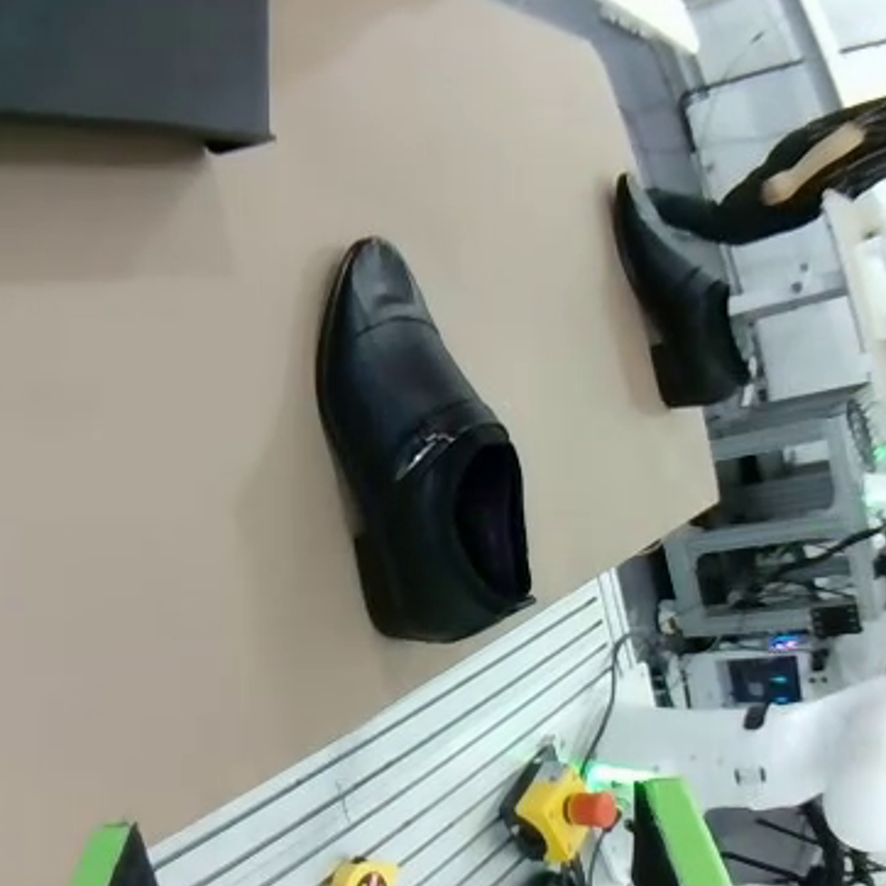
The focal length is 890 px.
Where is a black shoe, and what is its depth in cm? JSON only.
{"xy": [429, 461], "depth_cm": 51.9}
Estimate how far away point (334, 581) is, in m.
0.557
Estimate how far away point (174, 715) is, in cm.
46.1
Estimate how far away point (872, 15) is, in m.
2.827
